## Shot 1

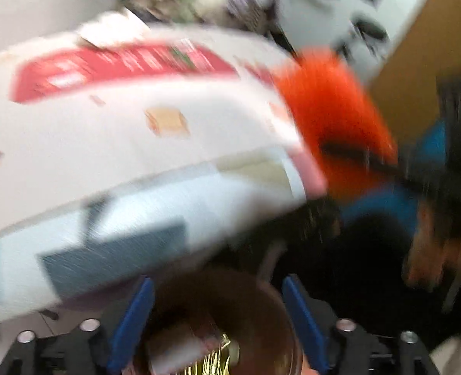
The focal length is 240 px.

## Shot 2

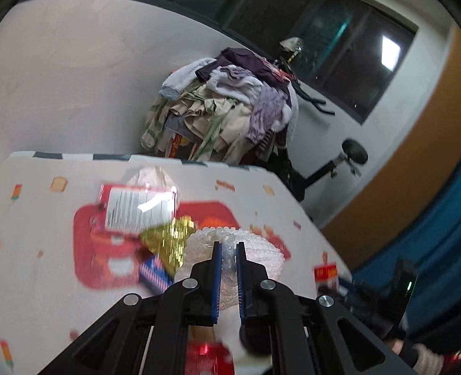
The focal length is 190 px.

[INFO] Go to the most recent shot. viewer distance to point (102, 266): 25 cm.
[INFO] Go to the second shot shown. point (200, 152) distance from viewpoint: 85 cm.
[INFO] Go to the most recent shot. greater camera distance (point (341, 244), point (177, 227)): Point (341, 244).
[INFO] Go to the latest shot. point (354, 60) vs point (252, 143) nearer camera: Point (252, 143).
